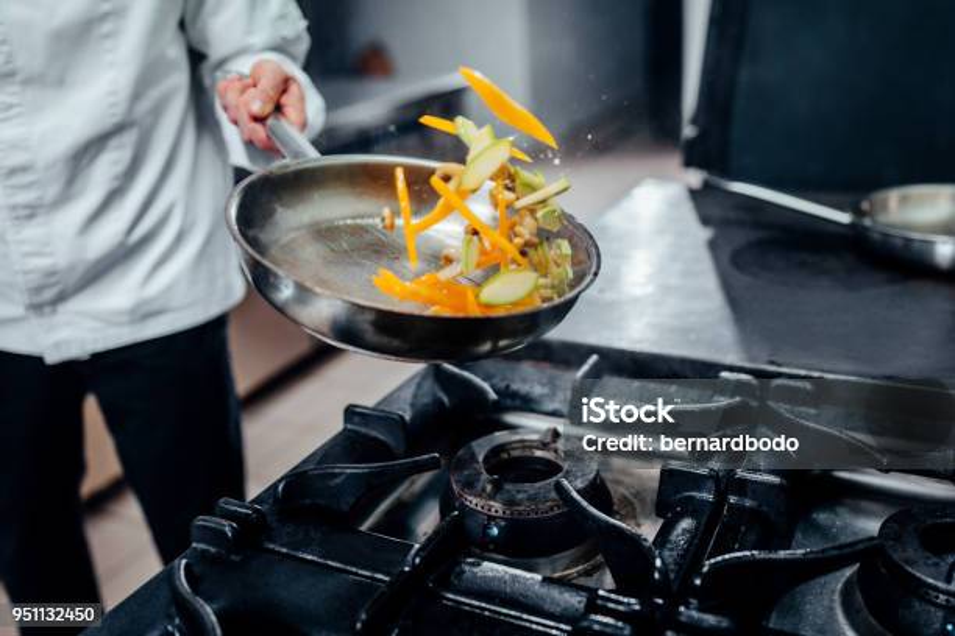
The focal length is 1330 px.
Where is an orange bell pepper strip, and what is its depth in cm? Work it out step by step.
Location: (453, 130)
Edges: (418, 117), (532, 159)
Span in the image = sqrt((532 - 418)^2 + (159 - 117)^2) = 121 px
True span ≈ 9.6 cm
Distance = focal length * true span / span in the image = 1330 * 9.6 / 121 = 105.5 cm
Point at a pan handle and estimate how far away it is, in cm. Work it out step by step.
Location: (781, 200)
Edges: (704, 178), (851, 220)
Span in the image = sqrt((851 - 704)^2 + (220 - 178)^2) = 153 px
True span ≈ 17.4 cm
Distance = focal length * true span / span in the image = 1330 * 17.4 / 153 = 151.3 cm
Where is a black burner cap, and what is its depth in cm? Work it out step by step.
Location: (523, 493)
Edges: (451, 485), (610, 502)
Span in the image = sqrt((610 - 451)^2 + (502 - 485)^2) = 160 px
True span ≈ 12.2 cm
Distance = focal length * true span / span in the image = 1330 * 12.2 / 160 = 101.4 cm
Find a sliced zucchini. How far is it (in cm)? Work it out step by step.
Location: (507, 287)
Edges: (478, 298), (536, 276)
Span in the image = sqrt((536 - 478)^2 + (298 - 276)^2) = 62 px
True span ≈ 4.5 cm
Distance = focal length * true span / span in the image = 1330 * 4.5 / 62 = 96.5 cm
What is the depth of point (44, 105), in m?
1.284
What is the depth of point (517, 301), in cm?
97.0
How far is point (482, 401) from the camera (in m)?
1.187
